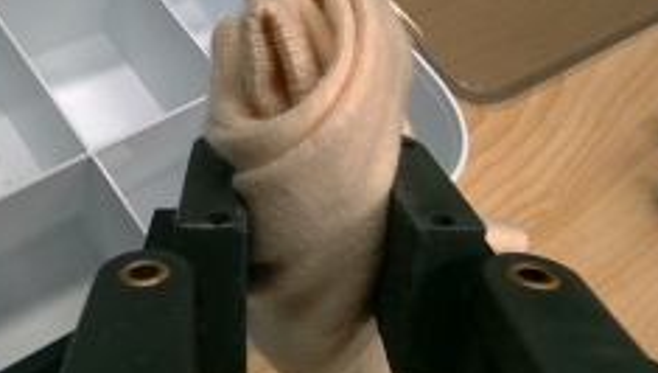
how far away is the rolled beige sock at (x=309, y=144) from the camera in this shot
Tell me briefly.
About 8.0 centimeters.
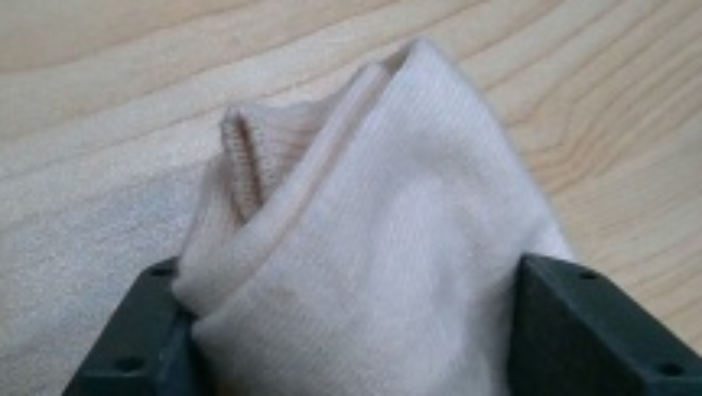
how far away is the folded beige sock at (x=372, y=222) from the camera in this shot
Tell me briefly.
About 8.4 centimeters.
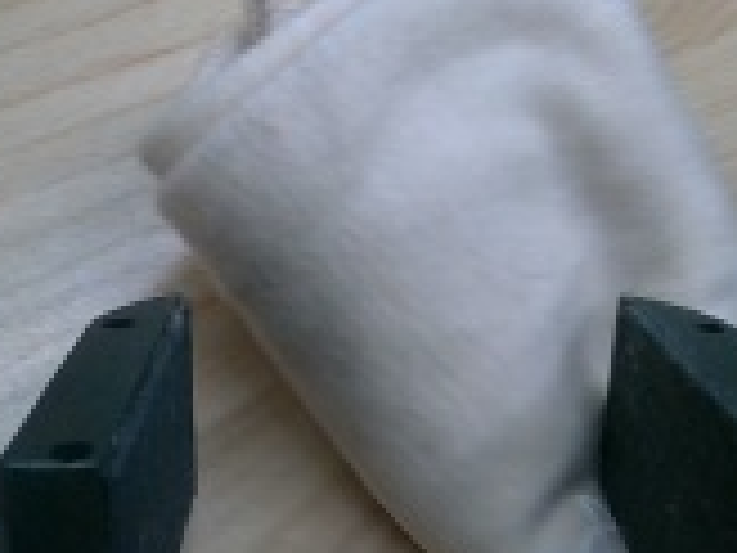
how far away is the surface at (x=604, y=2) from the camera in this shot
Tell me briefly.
About 9.9 centimeters.
